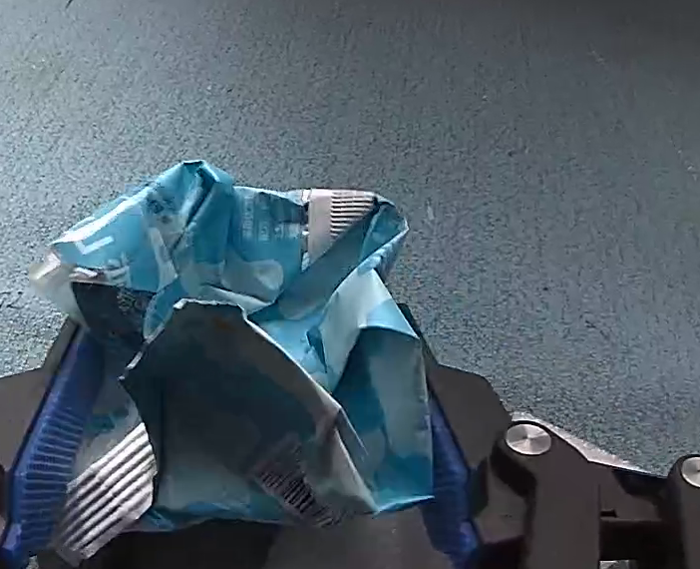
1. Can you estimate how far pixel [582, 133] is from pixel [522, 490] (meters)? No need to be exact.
About 0.13 m.
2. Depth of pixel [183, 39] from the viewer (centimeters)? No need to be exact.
About 19 cm.
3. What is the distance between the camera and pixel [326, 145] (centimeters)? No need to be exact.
About 17 cm.
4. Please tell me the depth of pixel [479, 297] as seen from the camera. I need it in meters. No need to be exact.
About 0.15 m.
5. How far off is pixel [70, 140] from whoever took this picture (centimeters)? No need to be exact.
About 16 cm.
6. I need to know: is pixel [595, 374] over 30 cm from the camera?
No.
